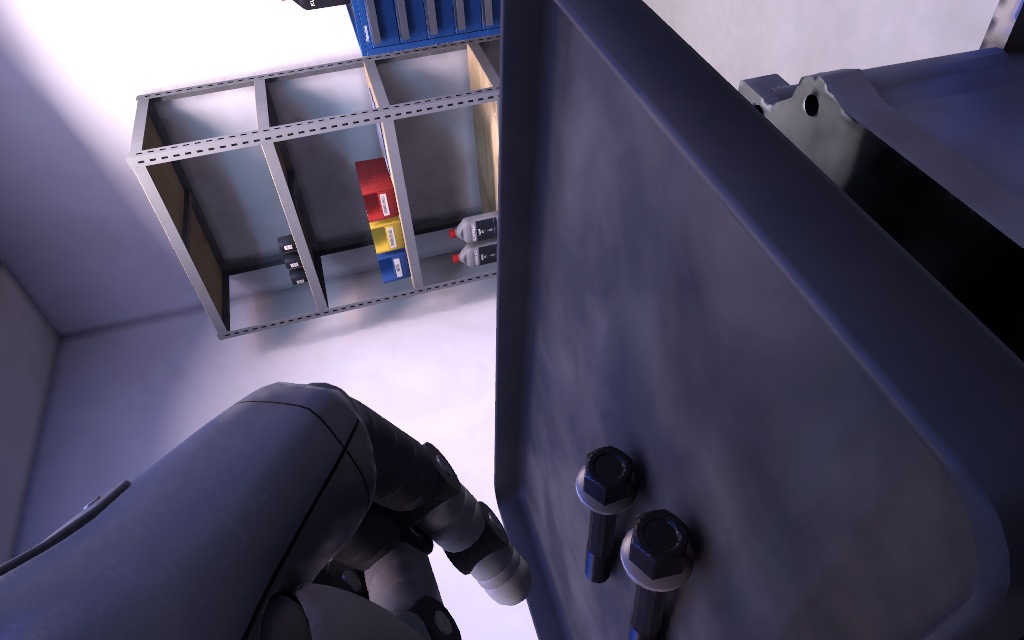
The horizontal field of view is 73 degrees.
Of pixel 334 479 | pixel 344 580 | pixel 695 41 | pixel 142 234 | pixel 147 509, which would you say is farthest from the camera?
pixel 142 234

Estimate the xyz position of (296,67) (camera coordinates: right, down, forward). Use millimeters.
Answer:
(-845, -991, 2715)

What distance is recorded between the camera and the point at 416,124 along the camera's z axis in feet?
9.951

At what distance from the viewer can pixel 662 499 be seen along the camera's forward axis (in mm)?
201

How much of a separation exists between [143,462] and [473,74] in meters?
2.056

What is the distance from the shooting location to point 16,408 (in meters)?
2.772

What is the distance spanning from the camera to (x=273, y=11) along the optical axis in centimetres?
255.0

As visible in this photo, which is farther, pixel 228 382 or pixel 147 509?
pixel 228 382

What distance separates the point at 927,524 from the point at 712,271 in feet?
0.213

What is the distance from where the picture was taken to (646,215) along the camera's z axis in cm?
17.7

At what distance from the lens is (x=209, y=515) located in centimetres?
9.2

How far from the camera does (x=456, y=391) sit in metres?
2.959

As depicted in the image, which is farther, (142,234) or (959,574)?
(142,234)

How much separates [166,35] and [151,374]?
1.449 m

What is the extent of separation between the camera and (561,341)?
273mm

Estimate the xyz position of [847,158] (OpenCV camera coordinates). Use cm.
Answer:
(9.4, -4.5, 19.4)

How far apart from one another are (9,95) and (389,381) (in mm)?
1748

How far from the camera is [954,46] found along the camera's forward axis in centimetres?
124.3

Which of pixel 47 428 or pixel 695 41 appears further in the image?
pixel 47 428

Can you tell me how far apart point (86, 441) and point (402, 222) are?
62.61 inches

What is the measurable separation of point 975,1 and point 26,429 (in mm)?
3353

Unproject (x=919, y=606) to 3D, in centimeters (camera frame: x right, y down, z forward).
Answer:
(6.3, 4.4, 10.7)

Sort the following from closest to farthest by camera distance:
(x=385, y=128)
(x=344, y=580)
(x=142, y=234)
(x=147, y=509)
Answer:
1. (x=147, y=509)
2. (x=344, y=580)
3. (x=385, y=128)
4. (x=142, y=234)
